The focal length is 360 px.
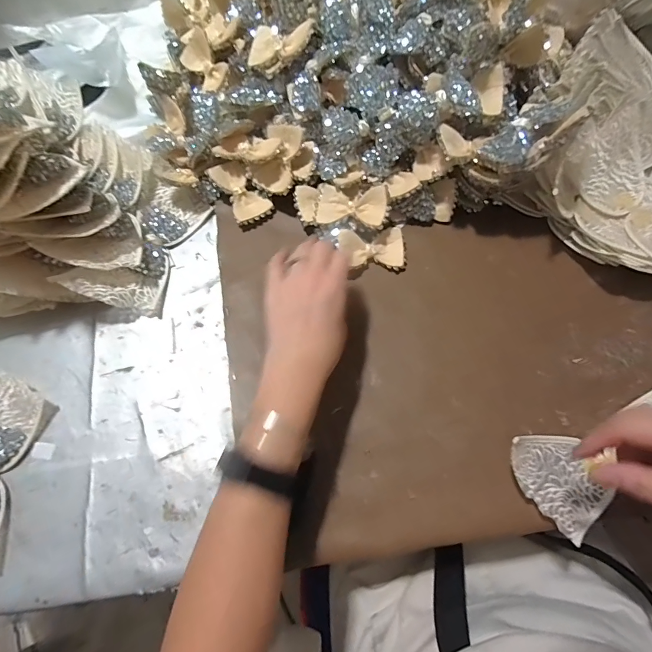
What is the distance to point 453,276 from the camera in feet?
1.453

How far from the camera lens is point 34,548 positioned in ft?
1.136

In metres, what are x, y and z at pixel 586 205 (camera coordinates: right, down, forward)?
(0.310, -0.143, 0.434)

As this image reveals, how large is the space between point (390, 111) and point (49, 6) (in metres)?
0.593

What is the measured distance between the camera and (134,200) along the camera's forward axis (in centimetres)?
45.6

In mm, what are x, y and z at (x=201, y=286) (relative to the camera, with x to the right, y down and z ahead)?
(-151, -48, 443)

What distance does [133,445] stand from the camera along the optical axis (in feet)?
1.247

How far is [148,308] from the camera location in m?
0.421

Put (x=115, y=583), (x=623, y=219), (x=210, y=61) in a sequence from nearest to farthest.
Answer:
(x=115, y=583) < (x=623, y=219) < (x=210, y=61)

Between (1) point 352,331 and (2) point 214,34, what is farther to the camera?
(2) point 214,34

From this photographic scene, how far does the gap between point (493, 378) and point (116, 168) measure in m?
0.517

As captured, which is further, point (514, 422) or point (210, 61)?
point (210, 61)

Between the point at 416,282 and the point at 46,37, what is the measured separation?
26.81 inches

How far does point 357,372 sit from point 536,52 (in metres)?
0.410

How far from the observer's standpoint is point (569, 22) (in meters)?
0.506

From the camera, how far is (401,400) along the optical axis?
385mm

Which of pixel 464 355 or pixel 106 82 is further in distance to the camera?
pixel 106 82

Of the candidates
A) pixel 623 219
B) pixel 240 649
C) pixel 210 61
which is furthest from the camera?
pixel 210 61

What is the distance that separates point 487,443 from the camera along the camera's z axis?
0.369m

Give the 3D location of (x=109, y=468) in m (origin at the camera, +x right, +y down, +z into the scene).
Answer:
(-0.221, 0.146, 0.372)

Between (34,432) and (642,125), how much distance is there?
752 mm

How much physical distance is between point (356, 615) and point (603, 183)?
0.597 metres

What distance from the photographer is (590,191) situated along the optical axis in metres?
0.434
